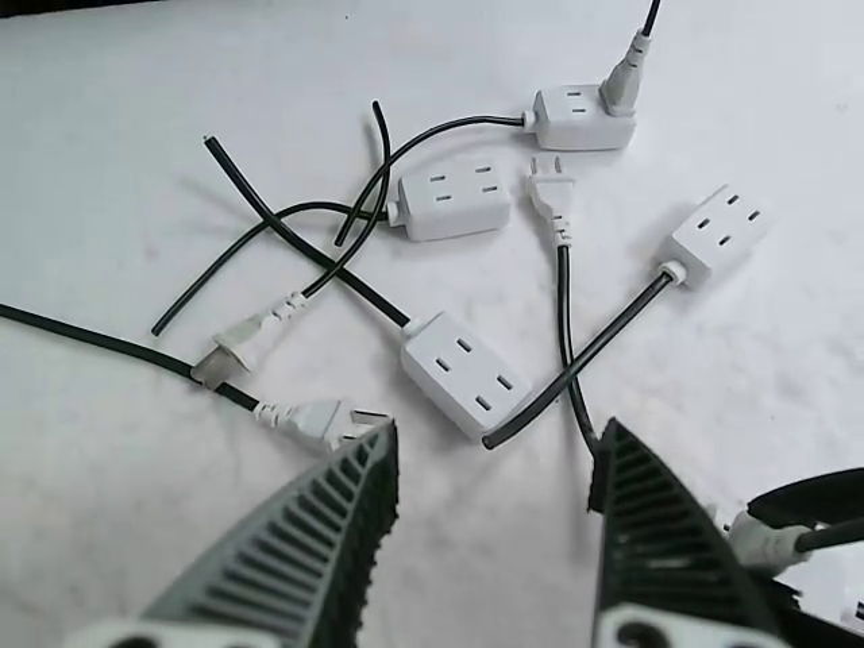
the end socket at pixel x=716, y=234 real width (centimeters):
2.5
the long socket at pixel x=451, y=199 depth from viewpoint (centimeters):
24.6
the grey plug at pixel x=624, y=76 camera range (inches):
10.2
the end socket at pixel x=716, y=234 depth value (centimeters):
24.2
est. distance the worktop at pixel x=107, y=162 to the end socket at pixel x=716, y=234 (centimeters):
25.5
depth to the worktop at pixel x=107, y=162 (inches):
10.5
